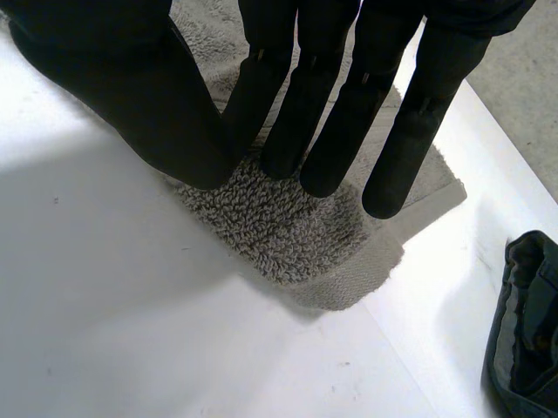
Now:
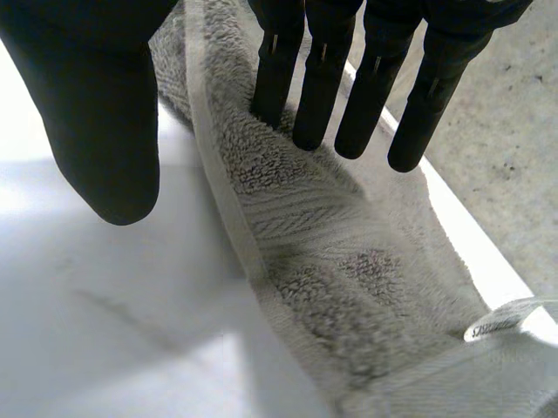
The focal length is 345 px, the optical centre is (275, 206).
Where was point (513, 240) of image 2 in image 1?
[492, 89]
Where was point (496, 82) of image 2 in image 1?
out of view
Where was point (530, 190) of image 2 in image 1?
[511, 42]
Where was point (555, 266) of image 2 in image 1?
[524, 106]
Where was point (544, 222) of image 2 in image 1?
[519, 70]
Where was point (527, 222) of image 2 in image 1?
[506, 72]
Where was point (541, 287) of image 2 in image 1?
[511, 126]
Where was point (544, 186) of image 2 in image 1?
[523, 37]
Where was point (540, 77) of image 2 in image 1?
out of view
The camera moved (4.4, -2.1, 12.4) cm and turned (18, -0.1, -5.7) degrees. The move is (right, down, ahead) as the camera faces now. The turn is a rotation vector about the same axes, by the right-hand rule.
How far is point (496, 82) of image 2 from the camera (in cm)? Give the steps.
Match in image 1: out of view, so can't triangulate
Estimated depth ≈ 46.4 cm
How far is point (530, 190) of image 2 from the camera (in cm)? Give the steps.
Match in image 1: (511, 42)
Lens distortion: small
Without the rotation = (511, 42) rotated by (-18, 0.1, 5.7) degrees = (502, 182)
Disparity in x = 502 − 530 = -28 px
Pixels from centre = 502 − 275 = 227 px
Depth = (focal length × move right − pixels from centre × move ahead) ÷ disparity = (345 × 4.4 − 227 × 12.4) ÷ (-28) = (1518 − 2814.8) ÷ (-28) = -1296.8 ÷ (-28) = 46.3 cm
